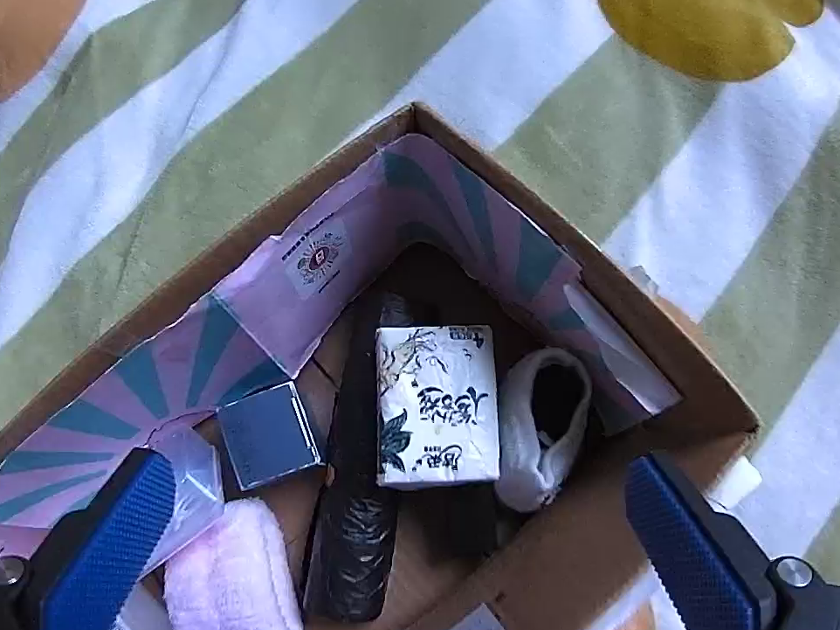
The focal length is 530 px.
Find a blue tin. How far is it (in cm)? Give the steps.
Location: (269, 424)
Edges: (253, 393), (283, 479)
Apparent size = √((283 − 253)² + (479 − 393)²) = 91 px
Actual size ≈ 3.9 cm
Distance = focal length × actual size ÷ apparent size = 530 × 3.9 ÷ 91 = 22.7 cm
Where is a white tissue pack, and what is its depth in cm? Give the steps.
Location: (437, 406)
Edges: (437, 326), (438, 486)
Apparent size = √((438 − 437)² + (486 − 326)²) = 160 px
Actual size ≈ 6.2 cm
Distance = focal length × actual size ÷ apparent size = 530 × 6.2 ÷ 160 = 20.5 cm
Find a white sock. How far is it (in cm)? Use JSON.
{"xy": [544, 424], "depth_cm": 20.5}
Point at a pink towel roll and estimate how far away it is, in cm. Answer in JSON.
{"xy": [234, 590], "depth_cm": 19.1}
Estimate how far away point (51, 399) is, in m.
0.160
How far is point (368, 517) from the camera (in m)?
0.211
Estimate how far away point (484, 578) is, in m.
0.193
